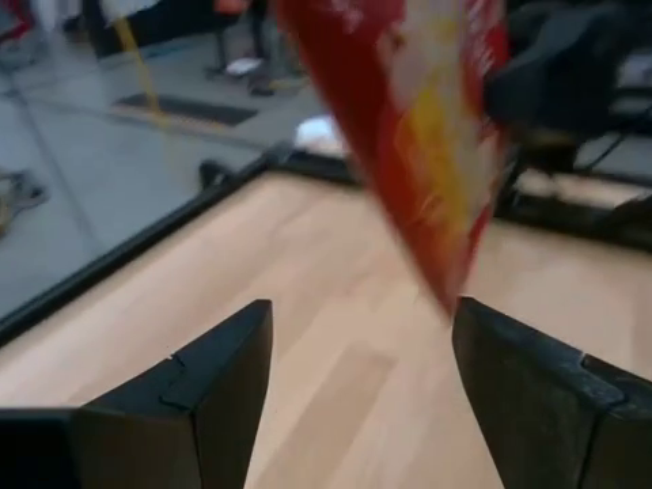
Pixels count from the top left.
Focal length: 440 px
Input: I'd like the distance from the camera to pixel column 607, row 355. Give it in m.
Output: 0.403
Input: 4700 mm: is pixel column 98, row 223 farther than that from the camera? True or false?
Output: False.
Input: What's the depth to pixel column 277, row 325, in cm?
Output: 45.2
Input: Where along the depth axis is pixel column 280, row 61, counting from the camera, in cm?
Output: 475.6
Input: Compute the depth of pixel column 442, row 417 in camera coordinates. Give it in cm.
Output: 35.6
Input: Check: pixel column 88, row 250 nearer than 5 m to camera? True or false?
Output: True.
